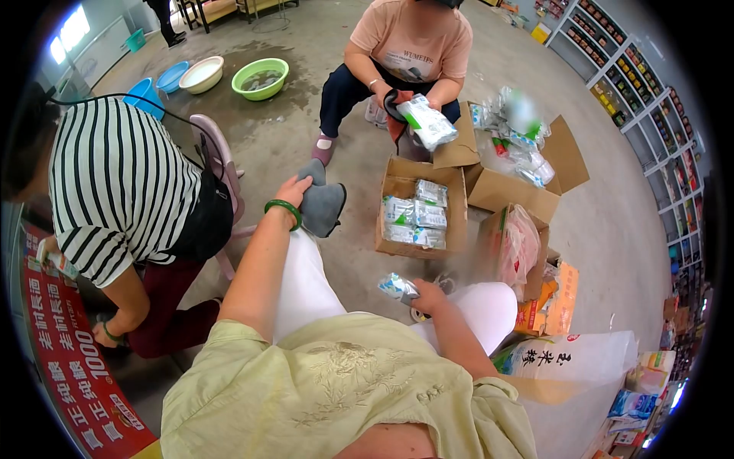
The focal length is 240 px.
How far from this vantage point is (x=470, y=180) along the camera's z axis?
0.88 m

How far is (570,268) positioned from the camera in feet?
2.58

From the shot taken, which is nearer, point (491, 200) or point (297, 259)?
point (297, 259)

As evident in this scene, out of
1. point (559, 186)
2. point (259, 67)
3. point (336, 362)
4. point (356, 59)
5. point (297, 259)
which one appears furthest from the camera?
point (259, 67)

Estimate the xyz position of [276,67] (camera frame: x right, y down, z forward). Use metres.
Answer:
(-0.483, -0.938, 1.057)

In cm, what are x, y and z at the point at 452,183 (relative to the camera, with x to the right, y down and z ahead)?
(39.7, -20.1, 94.6)

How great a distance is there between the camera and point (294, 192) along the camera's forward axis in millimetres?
446

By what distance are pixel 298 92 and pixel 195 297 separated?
1.19 metres

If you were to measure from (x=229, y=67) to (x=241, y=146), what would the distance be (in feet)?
2.66

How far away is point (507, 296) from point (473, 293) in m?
0.09

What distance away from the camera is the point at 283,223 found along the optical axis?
16.94 inches

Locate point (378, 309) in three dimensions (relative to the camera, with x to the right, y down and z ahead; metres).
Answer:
(0.071, 0.306, 0.875)

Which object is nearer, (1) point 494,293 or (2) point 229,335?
(2) point 229,335

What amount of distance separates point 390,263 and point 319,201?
54.3cm

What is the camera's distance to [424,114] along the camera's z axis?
0.55 metres

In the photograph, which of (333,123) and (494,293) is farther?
(333,123)

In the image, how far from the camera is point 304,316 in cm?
44.6

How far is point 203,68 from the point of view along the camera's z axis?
1009 mm

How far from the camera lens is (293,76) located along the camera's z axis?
1.19 meters

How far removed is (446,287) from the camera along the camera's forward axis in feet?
2.80

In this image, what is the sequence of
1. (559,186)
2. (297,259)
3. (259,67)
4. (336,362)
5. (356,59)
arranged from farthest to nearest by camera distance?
(259,67), (559,186), (356,59), (297,259), (336,362)

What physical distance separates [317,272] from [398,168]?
634mm

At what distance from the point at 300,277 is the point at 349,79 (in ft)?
2.16
